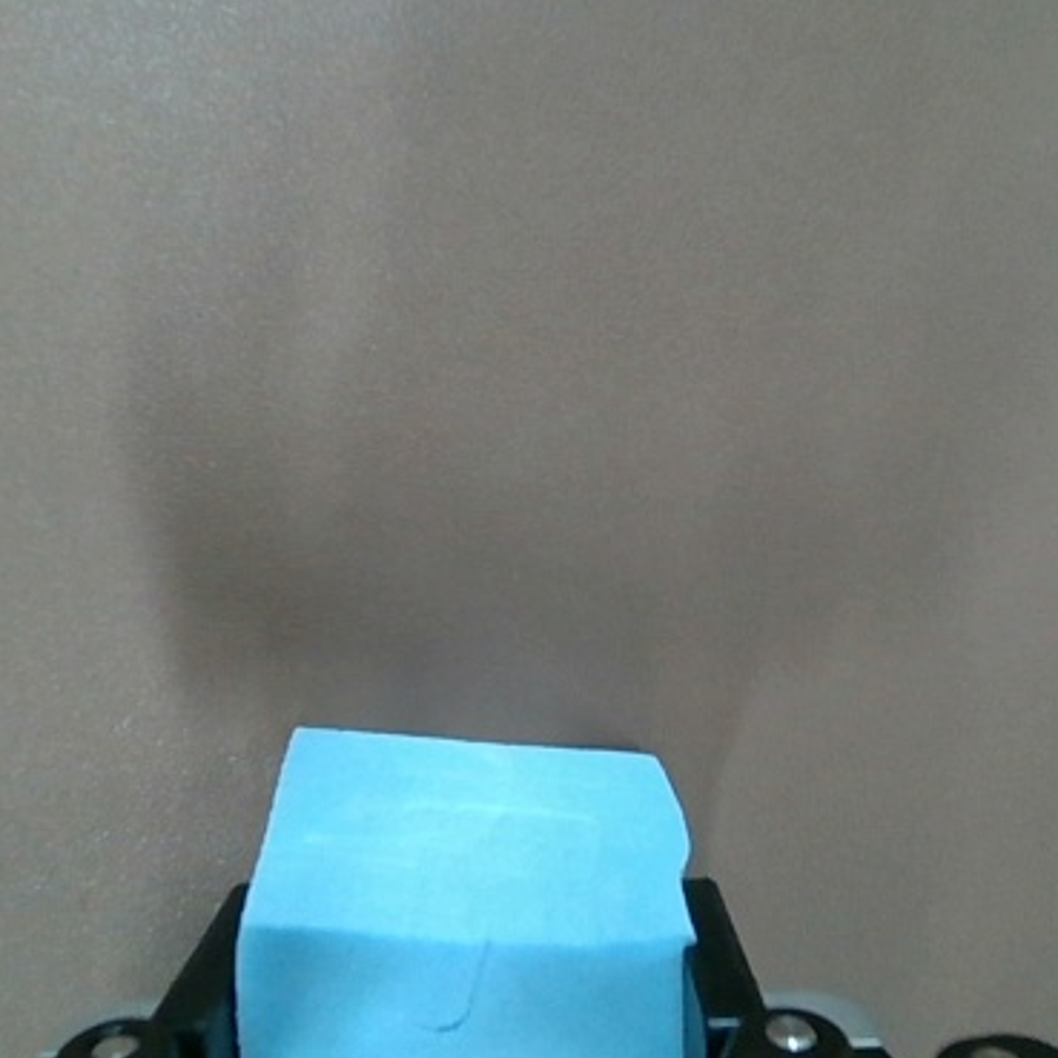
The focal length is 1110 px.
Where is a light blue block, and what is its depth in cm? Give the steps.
Position in the image: (463, 939)
Endpoints: (240, 967), (681, 986)
Apparent span = sqrt((681 - 240)^2 + (986 - 967)^2) = 441 px
Actual span ≈ 5.0 cm
Distance from the camera = focal length * actual span / apparent span = 1110 * 5.0 / 441 = 12.6 cm
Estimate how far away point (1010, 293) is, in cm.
18.1
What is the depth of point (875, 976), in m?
0.205
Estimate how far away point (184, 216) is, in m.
0.162
